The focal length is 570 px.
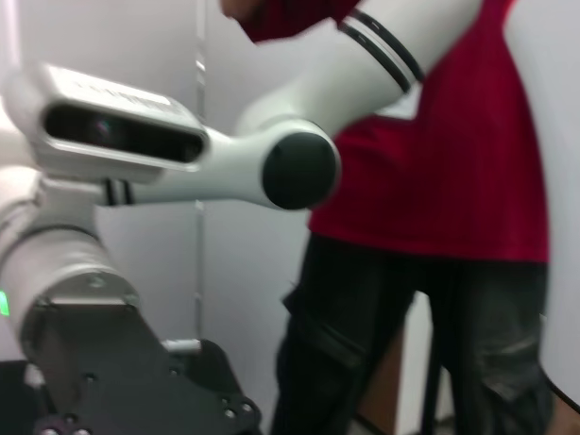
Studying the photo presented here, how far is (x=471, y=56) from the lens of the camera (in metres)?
0.73

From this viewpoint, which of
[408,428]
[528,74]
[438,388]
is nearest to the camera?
[528,74]

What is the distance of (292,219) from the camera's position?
1435 mm

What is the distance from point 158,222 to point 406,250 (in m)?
0.66

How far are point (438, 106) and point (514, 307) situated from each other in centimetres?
32.2

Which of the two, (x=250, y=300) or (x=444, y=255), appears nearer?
(x=444, y=255)

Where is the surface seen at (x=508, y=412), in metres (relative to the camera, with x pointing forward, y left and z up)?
(0.856, -0.321, -0.288)

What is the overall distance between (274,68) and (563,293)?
1063 millimetres

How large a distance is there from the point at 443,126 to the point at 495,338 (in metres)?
0.33

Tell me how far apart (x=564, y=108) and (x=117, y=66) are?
1036 mm

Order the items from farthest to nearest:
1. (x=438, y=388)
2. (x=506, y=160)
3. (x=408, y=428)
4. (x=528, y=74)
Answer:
1. (x=408, y=428)
2. (x=438, y=388)
3. (x=506, y=160)
4. (x=528, y=74)

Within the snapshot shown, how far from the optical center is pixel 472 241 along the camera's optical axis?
82.4 centimetres

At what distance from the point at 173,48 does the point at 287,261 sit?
0.57 meters

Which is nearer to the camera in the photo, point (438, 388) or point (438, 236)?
point (438, 236)

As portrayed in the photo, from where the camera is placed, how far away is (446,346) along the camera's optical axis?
0.94 meters

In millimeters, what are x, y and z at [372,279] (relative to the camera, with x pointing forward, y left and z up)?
(871, -125, -94)

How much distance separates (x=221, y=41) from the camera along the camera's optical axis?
1.26m

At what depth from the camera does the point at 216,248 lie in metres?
1.39

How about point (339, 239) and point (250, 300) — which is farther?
point (250, 300)

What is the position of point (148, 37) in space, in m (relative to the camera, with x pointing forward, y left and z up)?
(1.209, 0.295, 0.378)

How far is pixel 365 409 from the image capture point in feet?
5.88

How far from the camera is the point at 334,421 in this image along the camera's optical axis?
90.8 centimetres

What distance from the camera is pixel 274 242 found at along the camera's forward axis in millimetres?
1413
